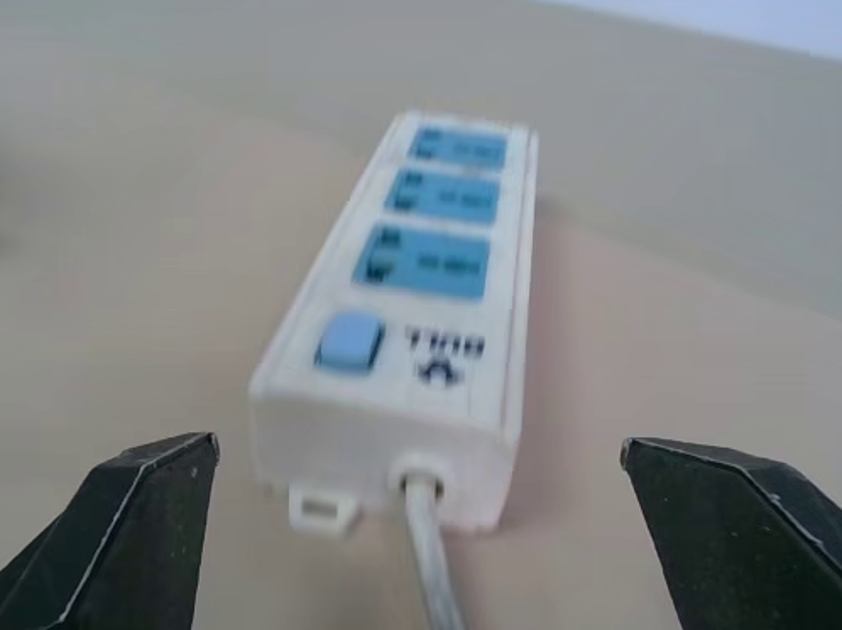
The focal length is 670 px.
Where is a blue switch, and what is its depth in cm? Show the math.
Pixel: (352, 335)
Edges: (325, 333), (378, 350)
Apparent size = √((378 − 325)² + (350 − 333)²) = 56 px
True size ≈ 1.3 cm
Distance from the camera = focal length × true size ÷ apparent size = 670 × 1.3 ÷ 56 = 15.6 cm
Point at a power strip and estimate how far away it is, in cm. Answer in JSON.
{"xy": [386, 382], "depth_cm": 14.9}
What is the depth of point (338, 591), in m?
0.153
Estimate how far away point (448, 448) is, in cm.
14.8
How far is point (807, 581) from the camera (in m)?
0.065
